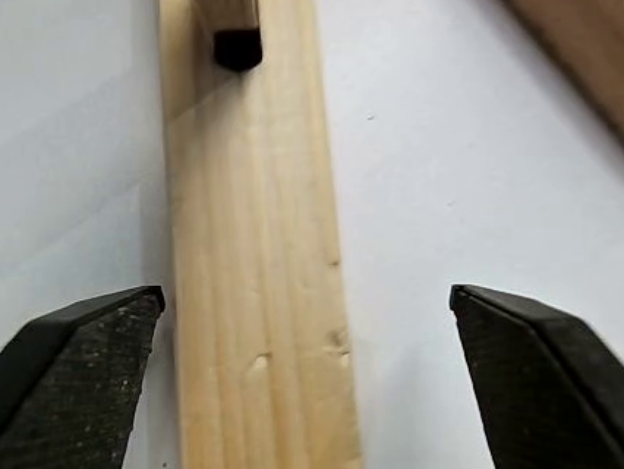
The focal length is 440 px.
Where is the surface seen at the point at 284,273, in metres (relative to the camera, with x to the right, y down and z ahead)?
(-0.006, 0.008, 0.092)

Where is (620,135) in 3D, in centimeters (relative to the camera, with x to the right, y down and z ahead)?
(9.3, -3.0, 14.2)

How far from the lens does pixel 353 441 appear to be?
8.8cm

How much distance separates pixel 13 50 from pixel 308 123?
0.08m

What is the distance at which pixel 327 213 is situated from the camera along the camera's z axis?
0.318 feet

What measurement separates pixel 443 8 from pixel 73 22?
0.11m

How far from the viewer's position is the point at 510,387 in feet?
0.25

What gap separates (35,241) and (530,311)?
10.9cm

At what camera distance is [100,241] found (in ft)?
0.36

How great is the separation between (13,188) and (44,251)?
0.059 feet

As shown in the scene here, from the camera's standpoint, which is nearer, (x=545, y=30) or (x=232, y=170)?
(x=232, y=170)

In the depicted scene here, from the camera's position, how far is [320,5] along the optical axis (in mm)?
135

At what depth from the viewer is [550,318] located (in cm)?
7.1

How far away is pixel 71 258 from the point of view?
106 millimetres

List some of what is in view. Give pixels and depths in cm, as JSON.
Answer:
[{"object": "leg", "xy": [258, 239], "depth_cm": 9.4}]

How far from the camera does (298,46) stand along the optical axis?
0.359 ft

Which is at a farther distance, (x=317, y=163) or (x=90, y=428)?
(x=317, y=163)
